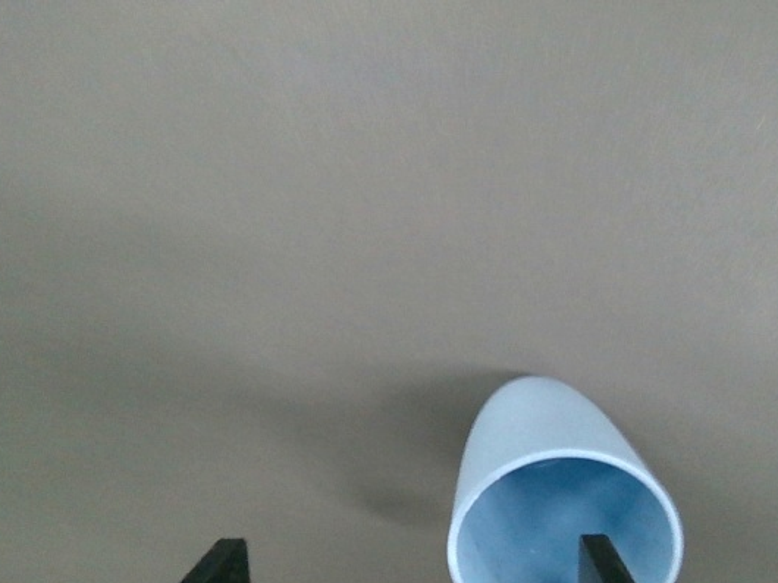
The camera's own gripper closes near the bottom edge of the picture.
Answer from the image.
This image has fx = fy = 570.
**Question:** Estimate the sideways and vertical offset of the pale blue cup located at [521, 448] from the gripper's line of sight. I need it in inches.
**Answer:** 1.3 inches to the right and 1.2 inches up

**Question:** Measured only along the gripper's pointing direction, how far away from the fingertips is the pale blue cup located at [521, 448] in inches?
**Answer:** 1.2 inches

